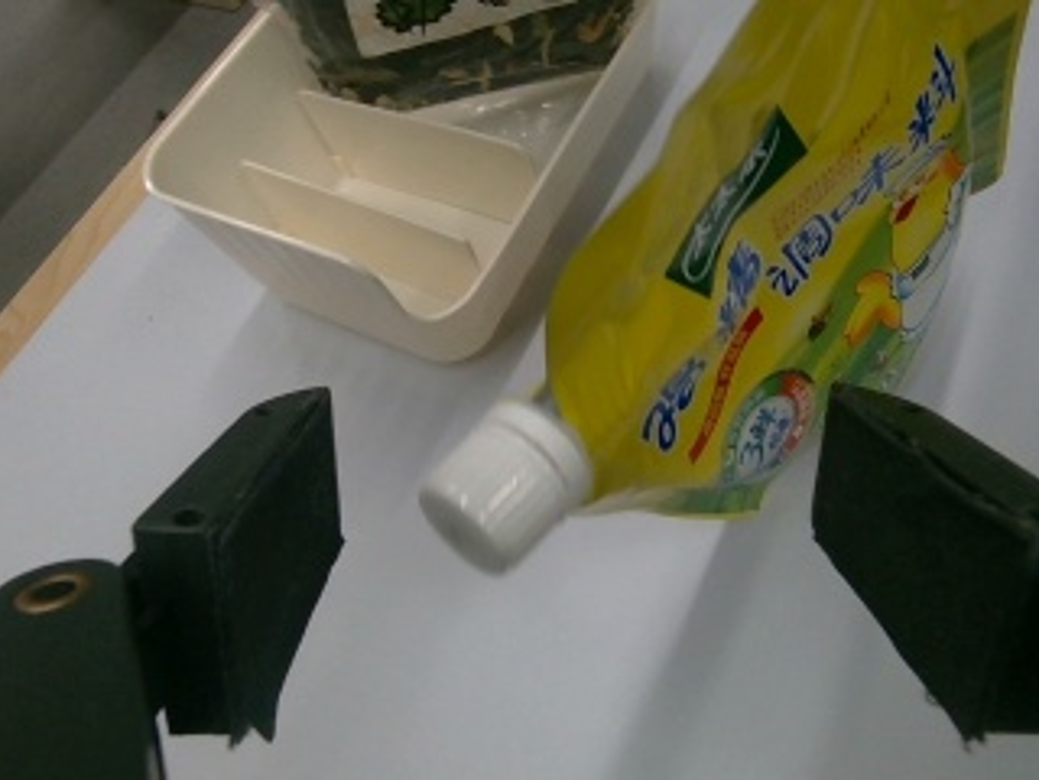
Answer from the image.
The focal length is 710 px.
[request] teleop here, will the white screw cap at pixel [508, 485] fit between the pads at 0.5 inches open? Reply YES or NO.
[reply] NO
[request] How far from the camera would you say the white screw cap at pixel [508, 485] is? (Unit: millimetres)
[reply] 104 millimetres
